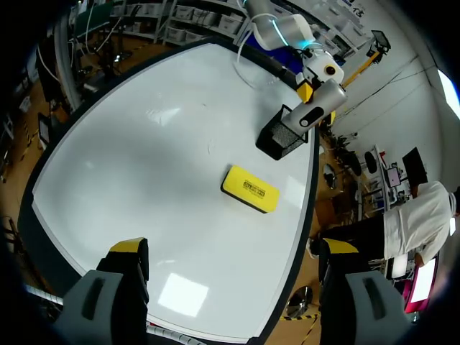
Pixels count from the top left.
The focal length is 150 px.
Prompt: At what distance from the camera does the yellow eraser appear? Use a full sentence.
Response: The distance between the camera and the yellow eraser comes out to 10.8 inches.

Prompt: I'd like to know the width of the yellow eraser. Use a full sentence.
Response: Measured across, the yellow eraser comes to 2.1 inches.

